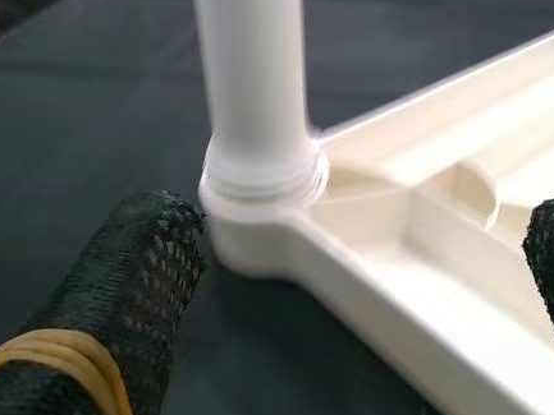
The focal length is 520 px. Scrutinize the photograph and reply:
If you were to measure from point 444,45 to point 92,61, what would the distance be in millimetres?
286

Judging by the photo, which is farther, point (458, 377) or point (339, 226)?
point (339, 226)

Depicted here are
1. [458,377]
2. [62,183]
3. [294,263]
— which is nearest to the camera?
[458,377]

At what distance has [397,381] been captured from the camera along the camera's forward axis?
187mm

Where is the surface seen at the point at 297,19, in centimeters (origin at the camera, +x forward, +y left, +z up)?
(18.9, -0.8, 6.9)

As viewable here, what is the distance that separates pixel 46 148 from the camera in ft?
1.08

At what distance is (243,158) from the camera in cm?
20.1

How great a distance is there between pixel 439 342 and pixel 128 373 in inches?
4.74

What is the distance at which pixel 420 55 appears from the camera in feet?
1.30

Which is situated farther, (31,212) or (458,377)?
(31,212)

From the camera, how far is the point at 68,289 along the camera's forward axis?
70mm

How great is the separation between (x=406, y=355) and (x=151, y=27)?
40.6cm

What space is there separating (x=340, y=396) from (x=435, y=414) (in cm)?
3.3

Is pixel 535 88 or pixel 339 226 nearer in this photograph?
pixel 339 226

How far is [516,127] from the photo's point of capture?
0.27 metres

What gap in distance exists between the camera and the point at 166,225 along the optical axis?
0.08m

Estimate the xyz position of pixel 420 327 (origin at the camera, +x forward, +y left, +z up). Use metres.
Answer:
(0.167, -0.047, -0.039)

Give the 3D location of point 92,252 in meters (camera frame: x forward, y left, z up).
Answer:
(0.077, 0.026, -0.006)

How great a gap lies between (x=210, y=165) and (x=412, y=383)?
11.4cm

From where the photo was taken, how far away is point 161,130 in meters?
0.34

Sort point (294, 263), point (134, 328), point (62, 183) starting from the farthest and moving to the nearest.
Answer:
point (62, 183) → point (294, 263) → point (134, 328)

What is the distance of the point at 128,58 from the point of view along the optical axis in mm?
432

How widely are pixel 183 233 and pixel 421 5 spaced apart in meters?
0.47
